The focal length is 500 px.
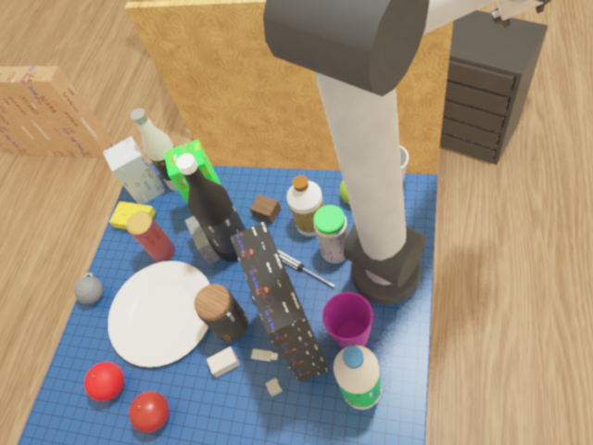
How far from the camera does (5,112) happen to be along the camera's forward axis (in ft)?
7.049

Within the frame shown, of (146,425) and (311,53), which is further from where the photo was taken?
(146,425)

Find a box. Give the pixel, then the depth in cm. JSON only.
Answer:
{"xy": [278, 302], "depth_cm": 69.6}

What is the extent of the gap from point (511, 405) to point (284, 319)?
1141mm

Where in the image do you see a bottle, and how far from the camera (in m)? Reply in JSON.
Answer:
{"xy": [154, 144], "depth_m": 1.056}

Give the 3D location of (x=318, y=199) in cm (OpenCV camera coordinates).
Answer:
(4.2, -4.4, 97.7)

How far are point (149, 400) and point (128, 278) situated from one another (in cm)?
30.2

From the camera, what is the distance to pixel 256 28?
1191 millimetres

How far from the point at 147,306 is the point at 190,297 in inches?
3.63

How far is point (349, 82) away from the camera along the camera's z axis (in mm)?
439

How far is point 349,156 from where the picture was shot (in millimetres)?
582

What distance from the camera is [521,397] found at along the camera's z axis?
152.3 centimetres

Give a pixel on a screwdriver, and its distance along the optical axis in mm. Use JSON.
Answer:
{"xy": [298, 266], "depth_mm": 1015}

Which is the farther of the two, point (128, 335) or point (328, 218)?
point (128, 335)

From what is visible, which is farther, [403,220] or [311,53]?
[403,220]

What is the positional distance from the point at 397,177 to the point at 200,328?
53.2 centimetres

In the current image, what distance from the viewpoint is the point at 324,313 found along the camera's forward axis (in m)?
0.861

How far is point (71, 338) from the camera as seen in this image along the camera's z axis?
1.035 metres

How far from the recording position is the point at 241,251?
2.455 feet

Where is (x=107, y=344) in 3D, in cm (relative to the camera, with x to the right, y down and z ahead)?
(-38.4, 24.7, 101.5)
